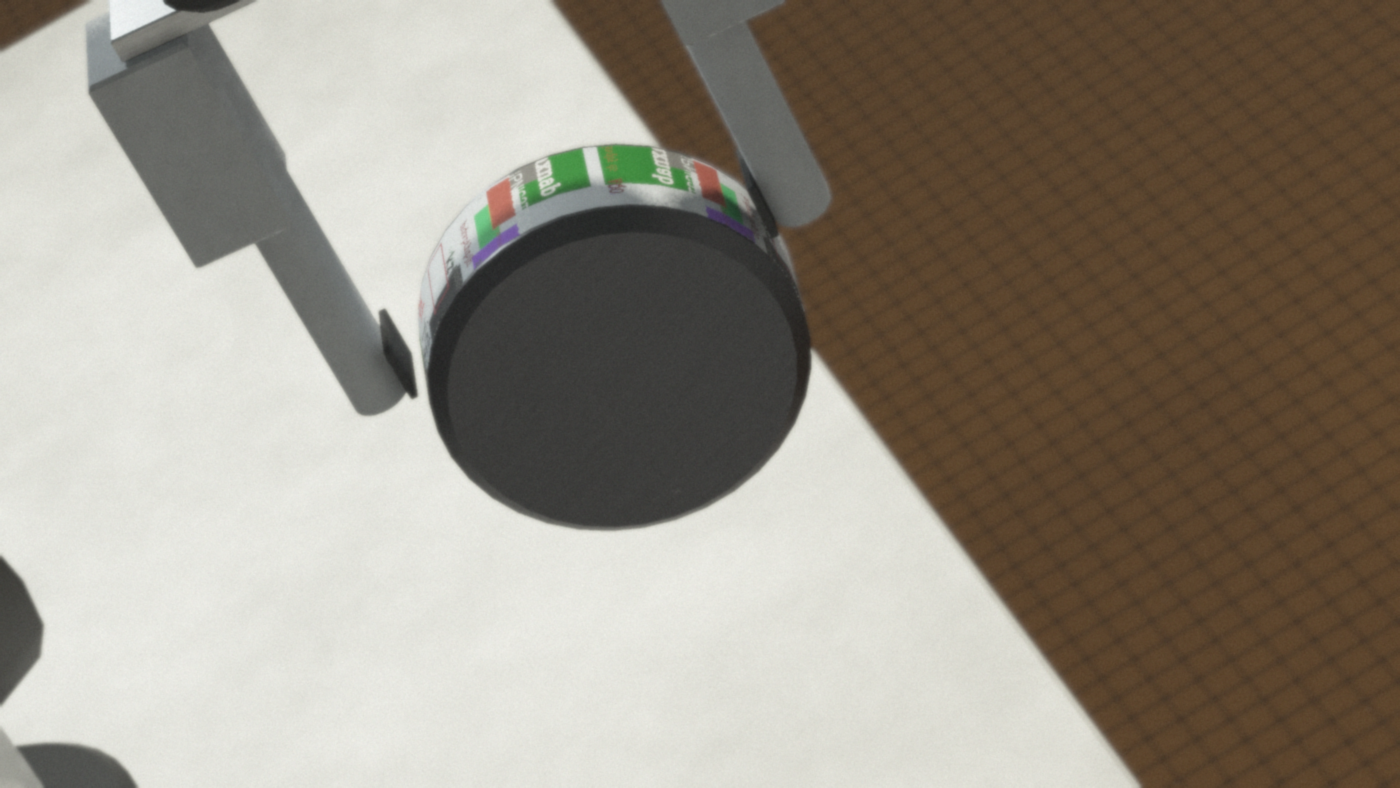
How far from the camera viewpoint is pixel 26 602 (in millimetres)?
1322

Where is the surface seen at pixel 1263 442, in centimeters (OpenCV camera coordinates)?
(36.3, 3.1, 287.2)

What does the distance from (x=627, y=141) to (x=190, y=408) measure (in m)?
0.183

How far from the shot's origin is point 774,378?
978mm

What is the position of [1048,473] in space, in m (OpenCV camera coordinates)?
(0.230, 0.052, 2.937)

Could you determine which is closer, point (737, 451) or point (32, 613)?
point (737, 451)

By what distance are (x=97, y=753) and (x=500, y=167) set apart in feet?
1.071

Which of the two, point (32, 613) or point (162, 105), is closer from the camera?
point (162, 105)

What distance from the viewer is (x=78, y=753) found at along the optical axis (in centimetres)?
138.9

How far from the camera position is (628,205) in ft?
3.130

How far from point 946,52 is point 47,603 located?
1.924m

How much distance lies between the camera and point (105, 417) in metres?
1.602

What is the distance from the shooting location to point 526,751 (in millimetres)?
1358

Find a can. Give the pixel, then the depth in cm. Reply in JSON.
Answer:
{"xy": [612, 338], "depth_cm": 96.7}

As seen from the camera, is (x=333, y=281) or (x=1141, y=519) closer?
(x=333, y=281)

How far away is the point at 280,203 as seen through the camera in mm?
940

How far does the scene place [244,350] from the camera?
159.8cm

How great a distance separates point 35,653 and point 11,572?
3.5 centimetres
